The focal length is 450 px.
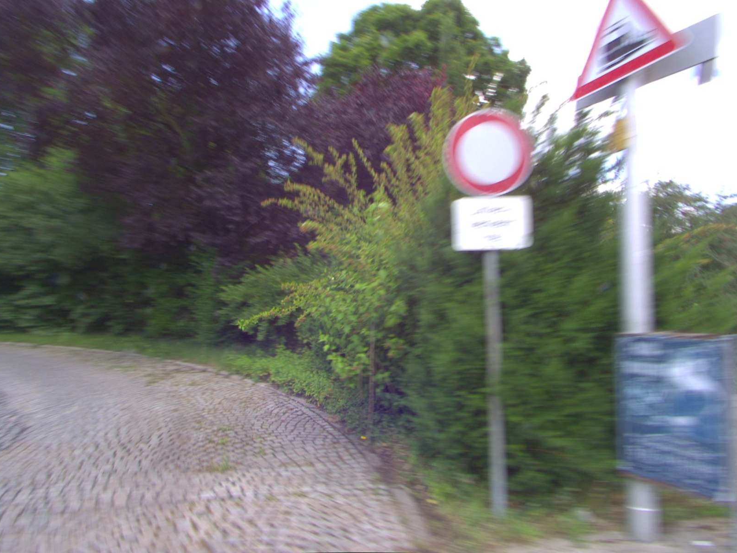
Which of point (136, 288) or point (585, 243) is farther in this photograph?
point (136, 288)

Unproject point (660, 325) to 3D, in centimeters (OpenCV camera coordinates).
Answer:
(213, 34, 335)

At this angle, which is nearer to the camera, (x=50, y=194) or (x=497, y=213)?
(x=497, y=213)

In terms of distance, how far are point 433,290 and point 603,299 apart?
3.98ft

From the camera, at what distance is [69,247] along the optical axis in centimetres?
1178

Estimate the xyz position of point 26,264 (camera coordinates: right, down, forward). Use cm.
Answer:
(-1103, -36, 1431)

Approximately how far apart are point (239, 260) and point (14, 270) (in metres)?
9.24

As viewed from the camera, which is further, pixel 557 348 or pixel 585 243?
pixel 585 243

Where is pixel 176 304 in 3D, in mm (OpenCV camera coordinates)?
(-5385, 762, 12508)

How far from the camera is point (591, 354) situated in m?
3.23

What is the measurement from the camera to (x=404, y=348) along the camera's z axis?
464 centimetres

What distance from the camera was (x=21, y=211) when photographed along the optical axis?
13038 millimetres

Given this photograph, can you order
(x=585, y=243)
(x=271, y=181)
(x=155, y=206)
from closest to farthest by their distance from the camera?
(x=585, y=243) < (x=271, y=181) < (x=155, y=206)

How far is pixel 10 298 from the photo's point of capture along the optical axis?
47.1 ft

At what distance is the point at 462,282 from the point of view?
3511 mm

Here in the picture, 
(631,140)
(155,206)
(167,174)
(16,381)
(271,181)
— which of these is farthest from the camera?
(155,206)

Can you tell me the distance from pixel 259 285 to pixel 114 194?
507 centimetres

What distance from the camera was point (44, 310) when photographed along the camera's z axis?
14380 millimetres

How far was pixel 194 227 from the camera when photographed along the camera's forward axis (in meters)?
12.3

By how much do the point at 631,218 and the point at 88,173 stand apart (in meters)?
12.6

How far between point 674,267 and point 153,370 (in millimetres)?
8739

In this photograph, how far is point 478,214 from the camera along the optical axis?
3.19m

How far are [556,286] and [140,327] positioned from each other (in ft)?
45.8
